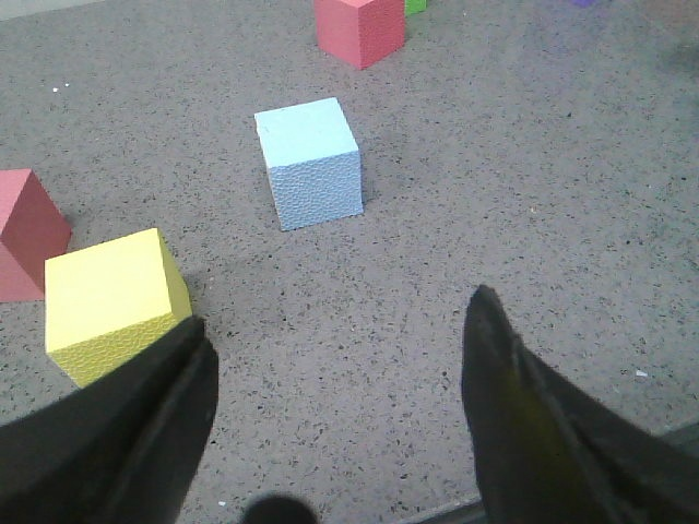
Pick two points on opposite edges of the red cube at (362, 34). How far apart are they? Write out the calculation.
Physical size ≈ 8.3 cm
Edge pixels: (317, 34), (404, 34)
Size in pixels = 404 - 317 = 87 px
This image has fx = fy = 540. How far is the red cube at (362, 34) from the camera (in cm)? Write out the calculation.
Distance = focal length · physical size / size in pixels = 540 · 8.3 / 87 = 51.5 cm
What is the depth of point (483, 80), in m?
0.48
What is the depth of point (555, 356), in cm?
30.3
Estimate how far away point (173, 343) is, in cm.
9.6
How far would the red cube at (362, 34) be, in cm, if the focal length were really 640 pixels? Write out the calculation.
Distance = focal length · physical size / size in pixels = 640 · 8.3 / 87 = 61.1 cm
